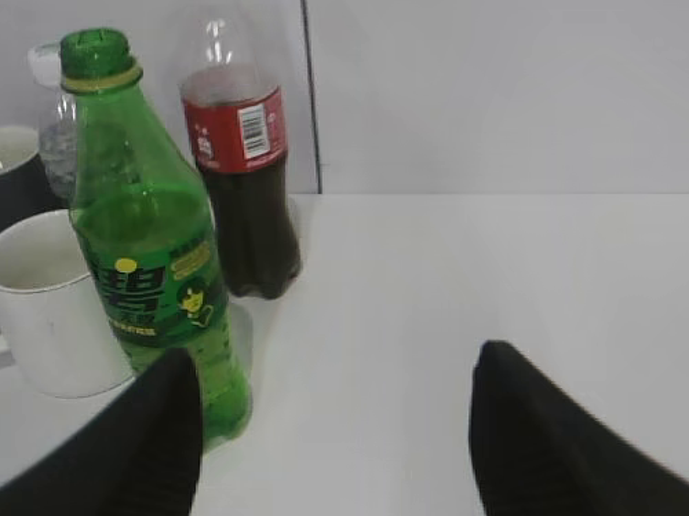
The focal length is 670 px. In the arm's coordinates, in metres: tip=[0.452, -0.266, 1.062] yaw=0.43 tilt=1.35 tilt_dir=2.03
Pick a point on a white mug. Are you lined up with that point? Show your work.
White mug: pixel (48, 351)
Spot straight below the gripper: below the image
Gap right in the image ~ -0.182 m
Gap up in the image ~ 0.208 m
Image right, in the arm's axes = (cos(yaw), sin(yaw)) = (cos(0.43), sin(0.43)) = (0.909, 0.417)
Image up, in the arm's axes = (-sin(yaw), cos(yaw)) = (-0.417, 0.909)
Move = gap right * image right + gap up * image up = -0.182 * (0.909, 0.417) + 0.208 * (-0.417, 0.909) = (-0.252, 0.113) m
Target = tip + move = (0.452, -0.266) + (-0.252, 0.113) = (0.200, -0.153) m
Length of the move = sqrt((-0.252)**2 + 0.113**2) = 0.276 m
Lined up (within 0.02 m)? 0.276 >= 0.02, so no
